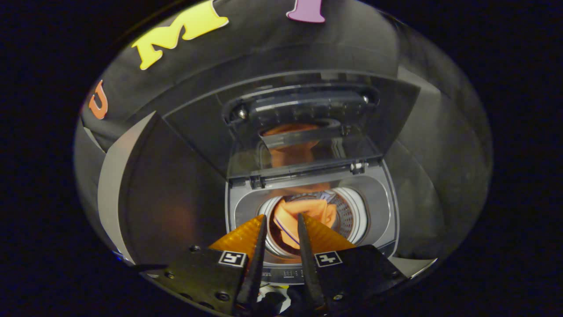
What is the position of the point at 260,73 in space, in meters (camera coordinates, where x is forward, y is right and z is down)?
(0.412, -0.091, -0.357)

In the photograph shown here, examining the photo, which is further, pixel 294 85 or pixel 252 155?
pixel 252 155

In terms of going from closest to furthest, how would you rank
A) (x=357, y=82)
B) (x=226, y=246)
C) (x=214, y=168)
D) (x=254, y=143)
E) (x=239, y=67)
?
(x=226, y=246) → (x=357, y=82) → (x=254, y=143) → (x=214, y=168) → (x=239, y=67)

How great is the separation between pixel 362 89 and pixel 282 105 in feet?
0.331

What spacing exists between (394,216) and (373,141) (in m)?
0.200

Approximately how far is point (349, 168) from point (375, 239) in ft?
0.653

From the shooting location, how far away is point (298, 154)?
0.231 meters

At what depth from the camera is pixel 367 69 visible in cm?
37.9

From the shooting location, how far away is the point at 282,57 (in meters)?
0.362

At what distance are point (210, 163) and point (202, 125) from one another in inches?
3.83

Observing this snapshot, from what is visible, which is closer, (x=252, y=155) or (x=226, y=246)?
(x=226, y=246)

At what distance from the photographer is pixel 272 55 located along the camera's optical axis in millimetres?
345

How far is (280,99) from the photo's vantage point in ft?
0.456

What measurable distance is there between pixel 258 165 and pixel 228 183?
107 mm

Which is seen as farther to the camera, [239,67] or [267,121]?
[239,67]

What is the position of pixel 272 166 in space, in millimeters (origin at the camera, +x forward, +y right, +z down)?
(258, -25, 12)

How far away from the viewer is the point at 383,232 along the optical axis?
20.9 centimetres

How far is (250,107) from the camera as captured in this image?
0.147 metres

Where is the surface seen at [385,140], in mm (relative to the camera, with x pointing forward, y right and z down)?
(219, 192, -44)

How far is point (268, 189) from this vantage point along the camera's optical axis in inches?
11.53

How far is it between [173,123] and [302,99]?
16.9 centimetres

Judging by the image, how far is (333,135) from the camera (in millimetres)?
195

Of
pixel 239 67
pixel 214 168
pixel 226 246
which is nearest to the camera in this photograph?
pixel 226 246
